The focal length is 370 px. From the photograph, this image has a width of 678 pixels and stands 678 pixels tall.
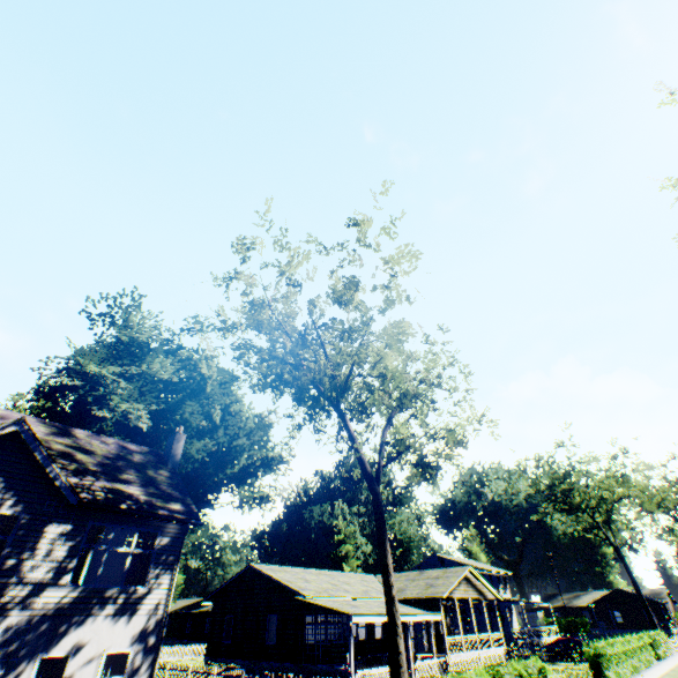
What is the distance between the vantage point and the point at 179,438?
2216 cm

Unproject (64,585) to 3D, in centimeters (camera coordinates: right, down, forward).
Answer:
(-959, 858, 1318)

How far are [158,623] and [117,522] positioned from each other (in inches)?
165

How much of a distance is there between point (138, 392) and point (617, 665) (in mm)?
45471

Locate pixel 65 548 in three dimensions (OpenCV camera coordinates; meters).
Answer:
(-9.86, 7.54, 13.58)

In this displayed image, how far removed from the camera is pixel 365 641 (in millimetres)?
28213

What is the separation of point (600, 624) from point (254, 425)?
68968mm

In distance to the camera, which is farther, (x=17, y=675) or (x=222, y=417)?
(x=222, y=417)

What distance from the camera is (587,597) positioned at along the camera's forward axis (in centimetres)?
7155

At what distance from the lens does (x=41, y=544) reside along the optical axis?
13115 mm

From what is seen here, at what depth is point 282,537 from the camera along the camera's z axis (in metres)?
64.6

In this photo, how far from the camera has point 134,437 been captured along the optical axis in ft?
151

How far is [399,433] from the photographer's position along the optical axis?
20110mm

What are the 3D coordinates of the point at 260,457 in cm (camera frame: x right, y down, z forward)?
(-1196, 1814, 5681)

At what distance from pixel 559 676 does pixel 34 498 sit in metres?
32.6

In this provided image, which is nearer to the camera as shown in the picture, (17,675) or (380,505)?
(17,675)

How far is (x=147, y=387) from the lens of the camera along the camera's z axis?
4208cm

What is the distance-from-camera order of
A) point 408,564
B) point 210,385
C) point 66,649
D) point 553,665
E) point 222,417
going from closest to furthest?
point 66,649 → point 553,665 → point 210,385 → point 222,417 → point 408,564

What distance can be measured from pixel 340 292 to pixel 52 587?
15.6 metres

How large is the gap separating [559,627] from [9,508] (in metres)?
80.3

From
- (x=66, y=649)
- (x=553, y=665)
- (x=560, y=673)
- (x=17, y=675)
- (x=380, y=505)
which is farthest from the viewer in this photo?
(x=553, y=665)

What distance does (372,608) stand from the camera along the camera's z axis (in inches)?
993

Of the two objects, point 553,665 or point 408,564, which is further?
point 408,564
